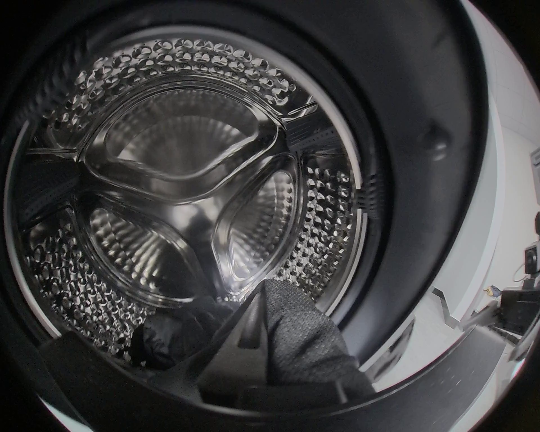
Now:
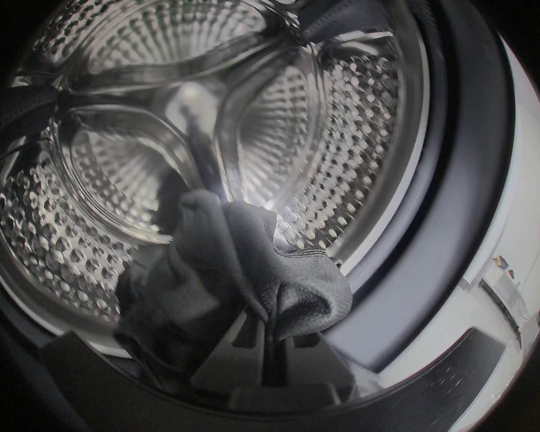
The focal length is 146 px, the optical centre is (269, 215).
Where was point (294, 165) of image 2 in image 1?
[274, 246]
